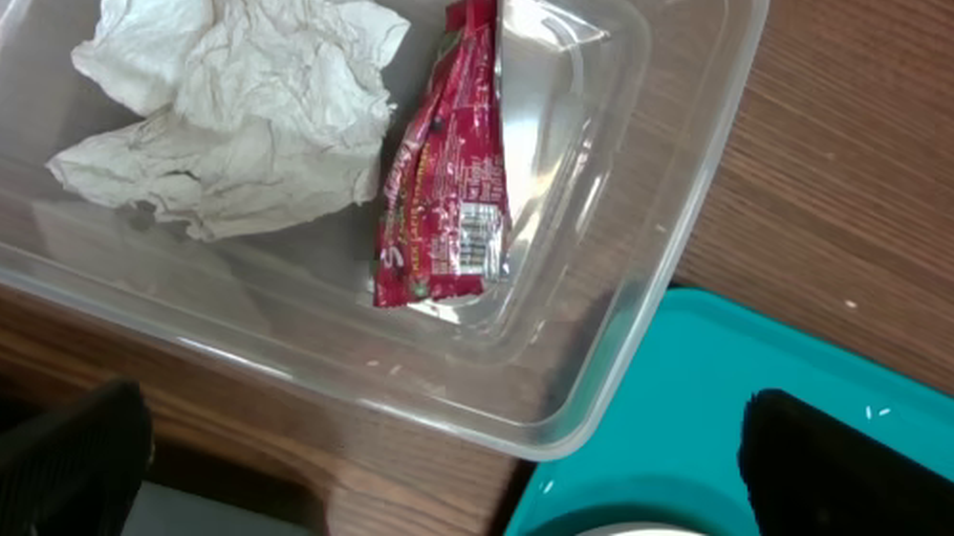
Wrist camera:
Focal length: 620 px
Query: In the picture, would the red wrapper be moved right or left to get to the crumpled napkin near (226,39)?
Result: left
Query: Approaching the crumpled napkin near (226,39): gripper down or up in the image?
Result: up
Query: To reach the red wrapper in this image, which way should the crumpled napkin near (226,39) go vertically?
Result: down
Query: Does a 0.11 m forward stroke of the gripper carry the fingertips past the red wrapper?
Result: no
